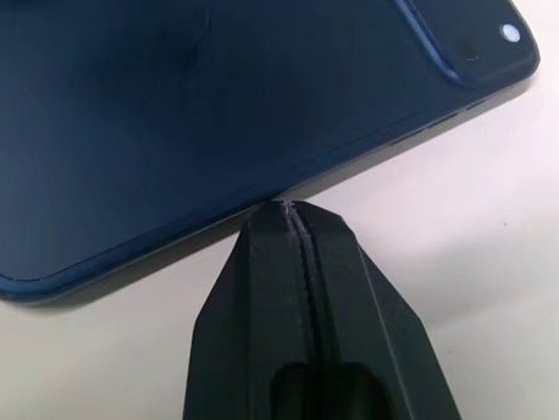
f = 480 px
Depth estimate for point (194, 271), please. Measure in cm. Looks like 9.6 cm.
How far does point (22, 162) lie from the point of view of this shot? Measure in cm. Approximately 8.3 cm.
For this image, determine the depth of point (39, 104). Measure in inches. I'd estimate 3.4 in.
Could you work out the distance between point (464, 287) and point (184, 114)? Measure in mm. The distance is about 78 mm.
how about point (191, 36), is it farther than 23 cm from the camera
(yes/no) no
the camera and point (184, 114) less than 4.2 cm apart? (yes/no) no
